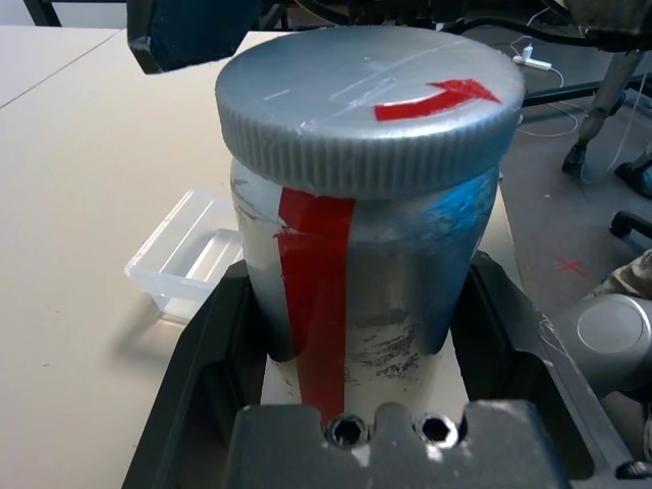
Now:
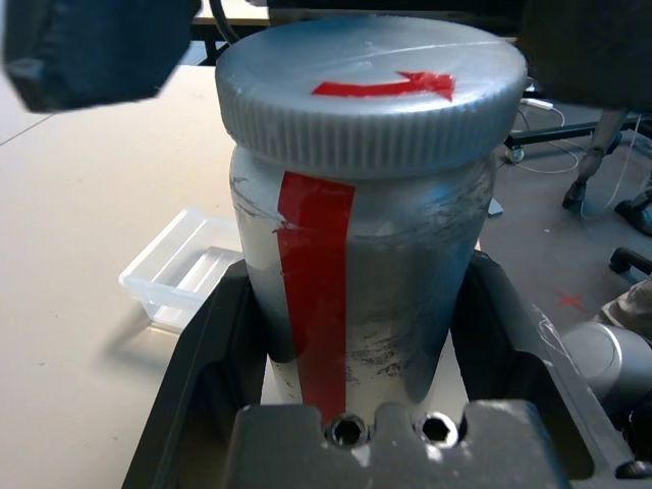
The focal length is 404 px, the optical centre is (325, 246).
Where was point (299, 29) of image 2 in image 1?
moved
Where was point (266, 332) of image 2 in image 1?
on the gripper
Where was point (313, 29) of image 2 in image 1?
moved
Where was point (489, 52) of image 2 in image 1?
moved
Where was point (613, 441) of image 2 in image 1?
on the gripper
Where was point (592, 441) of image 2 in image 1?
on the gripper
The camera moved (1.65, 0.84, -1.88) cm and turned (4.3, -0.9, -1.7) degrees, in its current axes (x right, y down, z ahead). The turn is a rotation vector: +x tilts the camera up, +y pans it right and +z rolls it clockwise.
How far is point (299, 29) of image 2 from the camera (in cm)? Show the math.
Match in image 1: it moved, so can't triangulate
Depth by eye ≈ 8.8 cm
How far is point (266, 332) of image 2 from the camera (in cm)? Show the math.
Match in image 1: it moves with the camera, so can't triangulate
Depth by eye ≈ 10.8 cm
